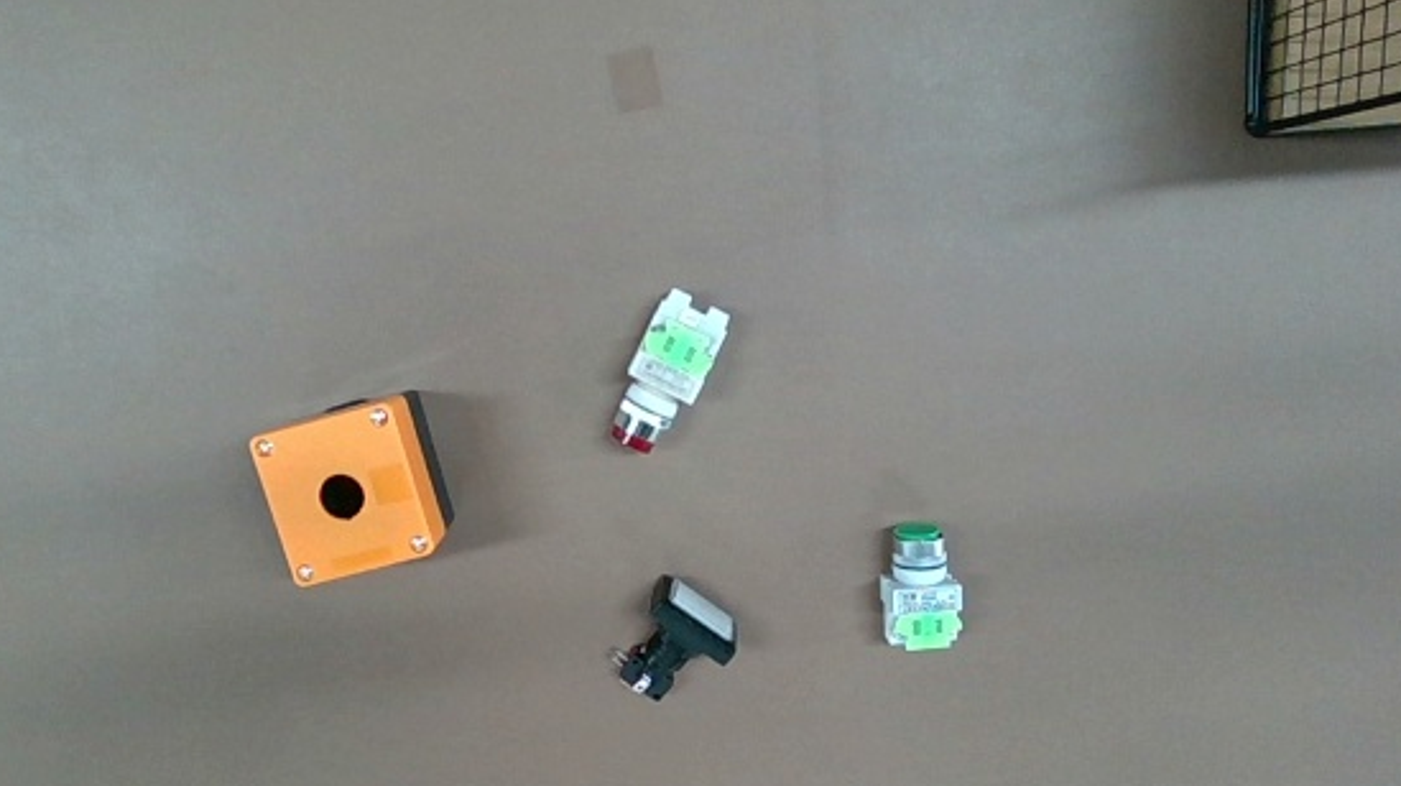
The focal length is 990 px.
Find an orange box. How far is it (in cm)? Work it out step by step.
Position in the image: (350, 475)
Opposite edges: (271, 514), (437, 466)
Size in the image = sqrt((437 - 271)^2 + (514 - 466)^2) = 173 px
Real size: about 8.3 cm
Depth = focal length * real size / size in the image = 990 * 8.3 / 173 = 47.5 cm
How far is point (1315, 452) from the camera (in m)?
0.54
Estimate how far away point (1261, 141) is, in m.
0.51
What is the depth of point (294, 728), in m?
0.56
